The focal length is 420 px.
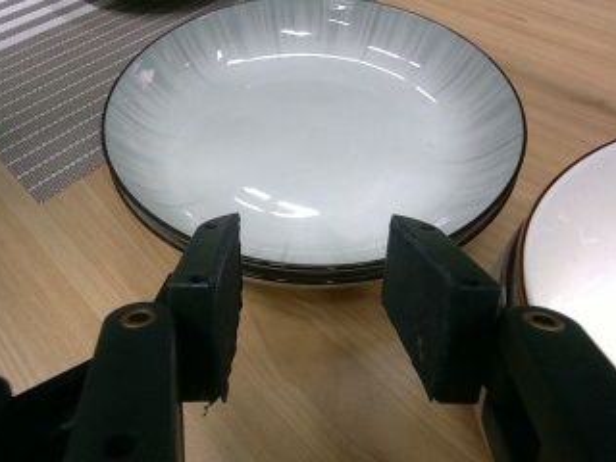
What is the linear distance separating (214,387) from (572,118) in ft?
0.814

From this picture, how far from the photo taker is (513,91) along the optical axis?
0.186 m

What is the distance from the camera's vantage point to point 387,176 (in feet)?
0.645

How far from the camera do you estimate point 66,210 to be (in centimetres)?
19.1

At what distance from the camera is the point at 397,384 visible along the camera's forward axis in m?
0.150

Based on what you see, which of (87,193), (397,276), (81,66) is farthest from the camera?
(81,66)

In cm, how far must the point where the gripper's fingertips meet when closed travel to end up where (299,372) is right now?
5.9

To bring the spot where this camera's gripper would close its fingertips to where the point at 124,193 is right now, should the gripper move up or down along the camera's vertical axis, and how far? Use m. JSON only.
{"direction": "up", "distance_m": 0.020}

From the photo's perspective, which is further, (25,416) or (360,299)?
(360,299)

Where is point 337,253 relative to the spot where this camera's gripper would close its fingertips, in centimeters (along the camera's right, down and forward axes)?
(1.2, 0.3, 5.7)

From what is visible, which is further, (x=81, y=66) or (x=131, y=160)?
(x=81, y=66)

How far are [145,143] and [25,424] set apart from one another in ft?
0.488

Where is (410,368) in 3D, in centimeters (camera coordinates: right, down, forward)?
(3.7, 5.0, 15.4)

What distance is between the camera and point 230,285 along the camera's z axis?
86mm

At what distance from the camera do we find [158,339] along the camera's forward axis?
6.3cm

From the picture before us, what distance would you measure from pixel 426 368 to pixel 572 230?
5.0 centimetres

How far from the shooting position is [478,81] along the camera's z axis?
202 millimetres

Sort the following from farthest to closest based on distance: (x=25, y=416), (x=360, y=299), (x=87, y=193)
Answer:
(x=87, y=193) → (x=360, y=299) → (x=25, y=416)

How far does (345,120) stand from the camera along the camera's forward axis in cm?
21.8

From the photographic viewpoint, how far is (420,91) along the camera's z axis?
8.73 inches

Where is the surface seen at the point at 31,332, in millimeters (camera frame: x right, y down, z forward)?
(-108, 40, 155)

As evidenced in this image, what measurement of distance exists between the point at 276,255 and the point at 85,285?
0.267 feet

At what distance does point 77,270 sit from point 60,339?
3.1 cm

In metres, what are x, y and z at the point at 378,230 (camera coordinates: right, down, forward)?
(0.029, 0.000, 0.180)

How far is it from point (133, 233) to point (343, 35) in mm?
159

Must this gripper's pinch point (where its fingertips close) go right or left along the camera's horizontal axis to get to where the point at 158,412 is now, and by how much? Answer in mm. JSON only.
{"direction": "left", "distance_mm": 17}

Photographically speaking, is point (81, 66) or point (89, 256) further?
point (81, 66)
